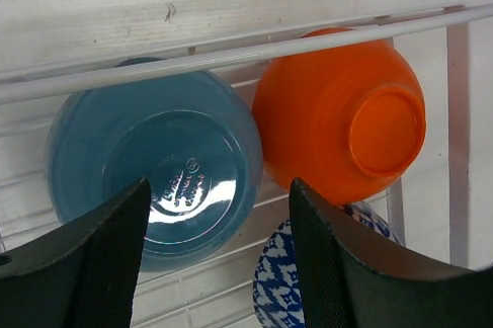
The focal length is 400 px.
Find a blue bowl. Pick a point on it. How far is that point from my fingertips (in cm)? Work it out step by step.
Where the fingertips would meet: at (215, 205), depth ≈ 14.8 cm
Blue bowl: at (155, 159), depth ≈ 17.5 cm
Forward = object depth - fingertip depth = 17.5 - 14.8 = 2.7 cm
Right of the fingertips ≈ -2.8 cm
Down from the fingertips ≈ -1.6 cm
Straight-line distance = sqrt(forward^2 + right^2 + down^2) = sqrt(2.7^2 + (-2.8)^2 + (-1.6)^2) = 4.2 cm
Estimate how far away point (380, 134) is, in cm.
20.4
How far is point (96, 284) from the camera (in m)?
0.09
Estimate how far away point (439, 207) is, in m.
0.39
